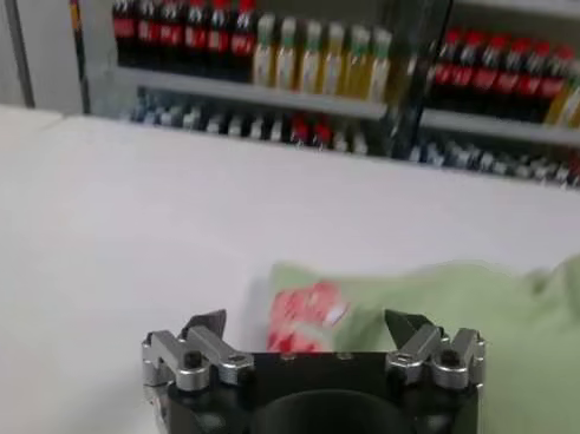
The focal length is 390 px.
Need to know the nearer one: the surface at x=226, y=38 or the surface at x=145, y=406.
the surface at x=145, y=406
The surface at x=440, y=91 closer than 60 centimetres to the lens? Reply YES or NO.
NO
Is the surface at x=157, y=102 less than 100 centimetres from the camera? Reply YES or NO.
NO
Is the separation between the surface at x=78, y=179 and the camera under 61 centimetres? Reply YES or NO.
YES
Figure out whether the surface at x=331, y=72 or the surface at x=523, y=271 is nearer the camera.
the surface at x=523, y=271
How far does the surface at x=78, y=179 sit from the surface at x=226, y=38?
about 88.8 centimetres
How distant is the surface at x=157, y=102 from the surface at x=331, y=72?
about 66.5 centimetres
